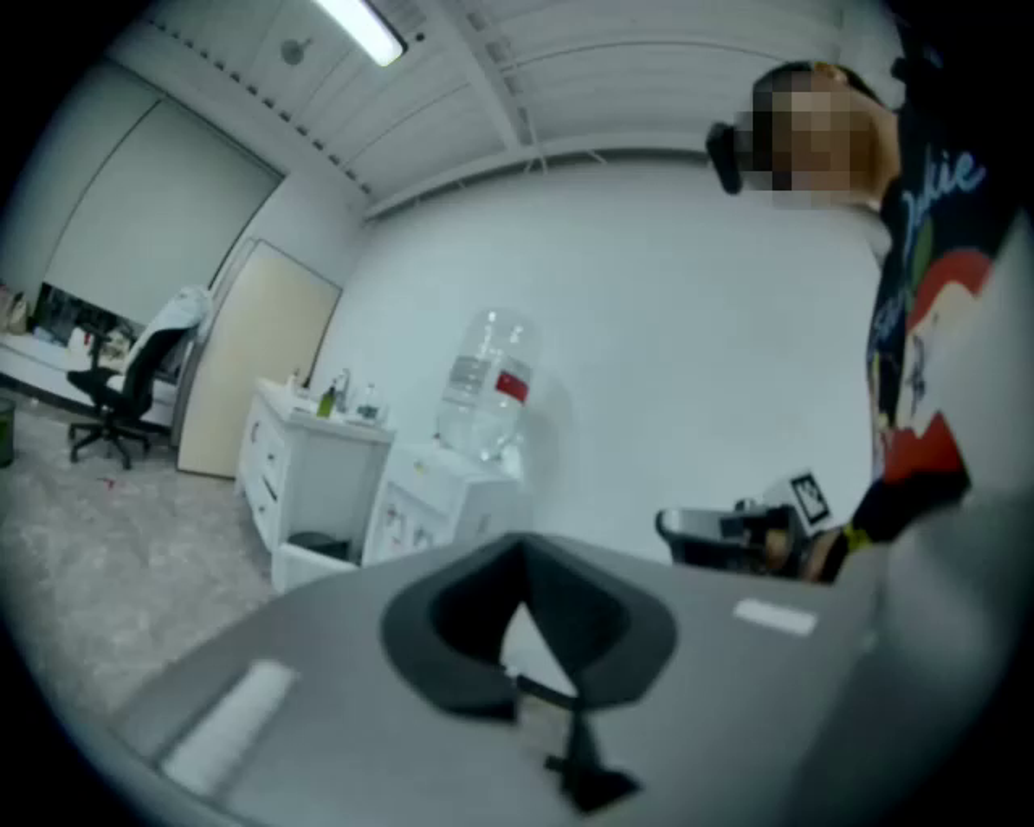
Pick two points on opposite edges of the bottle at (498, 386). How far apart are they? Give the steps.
True span ≈ 22.5 cm
Endpoints: (451, 371), (527, 395)
Apparent span = √((527 − 451)² + (395 − 371)²) = 80 px
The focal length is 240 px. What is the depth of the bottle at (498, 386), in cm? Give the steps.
Distance = focal length × true span ÷ apparent span = 240 × 22.5 ÷ 80 = 67.5 cm
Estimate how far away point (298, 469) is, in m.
0.743
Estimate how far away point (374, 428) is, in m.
1.047
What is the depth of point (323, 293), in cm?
168.5
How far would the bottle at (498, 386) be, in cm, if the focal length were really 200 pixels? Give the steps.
Distance = focal length × true span ÷ apparent span = 200 × 22.5 ÷ 80 = 56.2 cm
